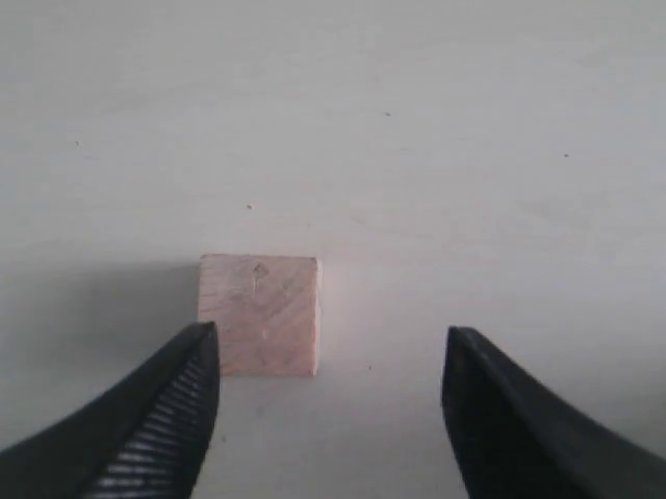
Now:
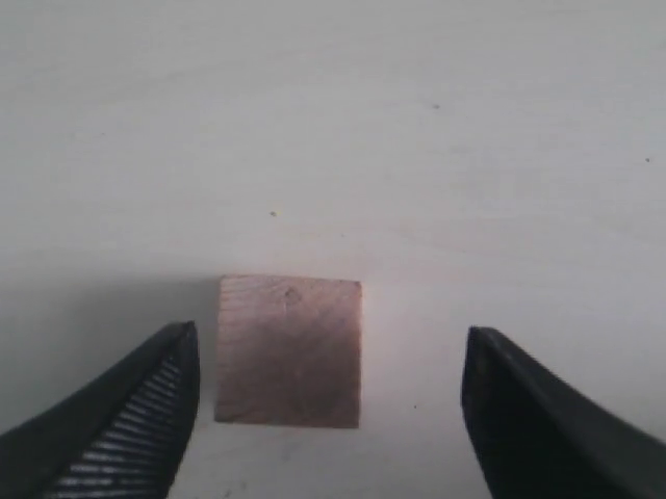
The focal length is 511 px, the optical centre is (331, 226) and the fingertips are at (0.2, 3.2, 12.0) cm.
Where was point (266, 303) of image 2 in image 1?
[239, 277]
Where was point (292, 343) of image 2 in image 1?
[260, 309]
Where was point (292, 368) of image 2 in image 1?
[260, 329]
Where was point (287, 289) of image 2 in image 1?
[256, 265]
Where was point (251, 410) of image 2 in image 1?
[226, 364]
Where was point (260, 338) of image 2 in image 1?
[234, 306]
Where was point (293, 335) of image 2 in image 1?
[261, 302]
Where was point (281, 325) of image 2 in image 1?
[251, 295]
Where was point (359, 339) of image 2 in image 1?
[315, 303]
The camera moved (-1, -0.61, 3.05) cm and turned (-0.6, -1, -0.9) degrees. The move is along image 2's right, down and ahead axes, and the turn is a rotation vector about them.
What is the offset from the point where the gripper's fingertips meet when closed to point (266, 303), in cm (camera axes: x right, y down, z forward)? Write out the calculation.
Match in image 1: (239, 277)
Lens distortion: small
With the camera's turn undone = (239, 277) rotated by (0.6, 1, 0.9) degrees = (248, 270)
Parallax in y = 270 − 303 = -33 px
Pixels from centre = 270 − 226 = 44 px
Depth = (focal length × move down − pixels from centre × move ahead) ÷ parallax = (511 × (-0.61) − 44 × 3.05) ÷ (-33) = (-311.71 − 134.2) ÷ (-33) = -445.91 ÷ (-33) = 13.5 cm
Right of the camera = (x − centre x) × depth ÷ focal length = (266 − 331) × 13.5 ÷ 511 = -1.7 cm
Down from the camera = (y − centre y) × depth ÷ focal length = (303 − 226) × 13.5 ÷ 511 = 2.0 cm
From the fingertips = (right, down, depth) − fingertips = (-1.7, 2.0, 13.5) − (0.2, 3.2, 12.0) = (-1.9, -1.2, 1.5) cm
Between the fingers? no
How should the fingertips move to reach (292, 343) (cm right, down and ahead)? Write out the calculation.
Match in image 1: (260, 309)
Lens distortion: small
With the camera's turn undone = (260, 309) rotated by (0.6, 1, 0.9) degrees = (268, 302)
Parallax in y = 302 − 343 = -41 px
Pixels from centre = 302 − 226 = 76 px
Depth = (focal length × move down − pixels from centre × move ahead) ÷ parallax = (511 × (-0.61) − 76 × 3.05) ÷ (-41) = (-311.71 − 231.8) ÷ (-41) = -543.51 ÷ (-41) = 13.3 cm
Right of the camera = (x − centre x) × depth ÷ focal length = (292 − 331) × 13.3 ÷ 511 = -1.0 cm
Down from the camera = (y − centre y) × depth ÷ focal length = (343 − 226) × 13.3 ÷ 511 = 3.0 cm
From the fingertips = (right, down, depth) − fingertips = (-1.0, 3.0, 13.3) − (0.2, 3.2, 12.0) = (-1.2, -0.2, 1.3) cm
Between the fingers? maybe
